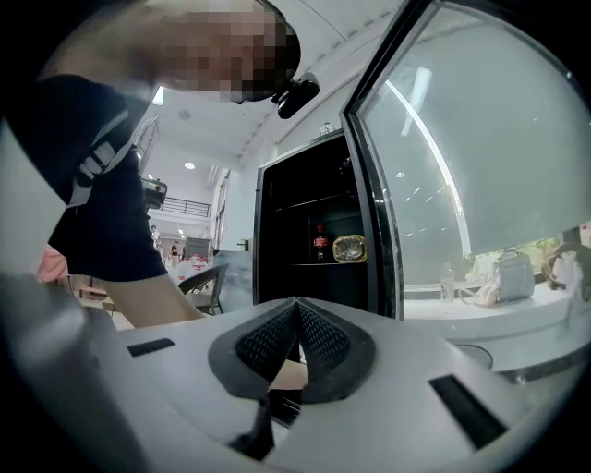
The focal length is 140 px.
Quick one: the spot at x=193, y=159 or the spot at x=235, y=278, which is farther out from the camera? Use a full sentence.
Between the spot at x=235, y=278 and the spot at x=193, y=159, the more distant from the lens is the spot at x=193, y=159.
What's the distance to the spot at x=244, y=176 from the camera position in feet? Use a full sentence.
The camera sees the spot at x=244, y=176 at a depth of 9.3 ft.
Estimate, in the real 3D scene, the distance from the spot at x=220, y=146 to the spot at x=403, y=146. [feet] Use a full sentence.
The vector from the spot at x=220, y=146 to the spot at x=403, y=146 has a length of 12.0 ft.
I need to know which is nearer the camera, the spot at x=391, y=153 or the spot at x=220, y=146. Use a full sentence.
Measured from the camera, the closer of the spot at x=391, y=153 and the spot at x=220, y=146 is the spot at x=391, y=153.
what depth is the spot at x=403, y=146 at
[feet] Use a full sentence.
Along the camera's viewing axis, the spot at x=403, y=146 is 0.7 ft out.
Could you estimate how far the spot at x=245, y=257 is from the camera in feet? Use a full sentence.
The distance from the camera to the spot at x=245, y=257 is 5.3 ft.
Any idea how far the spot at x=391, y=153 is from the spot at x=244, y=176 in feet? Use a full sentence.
The straight-line distance between the spot at x=391, y=153 and the spot at x=244, y=176 is 10.3 ft.
